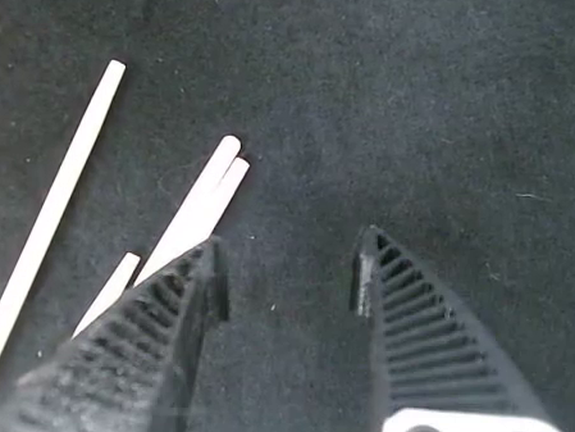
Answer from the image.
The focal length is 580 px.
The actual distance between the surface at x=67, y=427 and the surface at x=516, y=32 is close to 15.9cm.
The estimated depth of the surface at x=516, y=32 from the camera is 17.4cm.
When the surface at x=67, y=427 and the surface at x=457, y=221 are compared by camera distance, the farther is the surface at x=457, y=221.
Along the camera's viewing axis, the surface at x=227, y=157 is 16.6cm out.
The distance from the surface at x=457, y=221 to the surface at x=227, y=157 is 6.8cm.
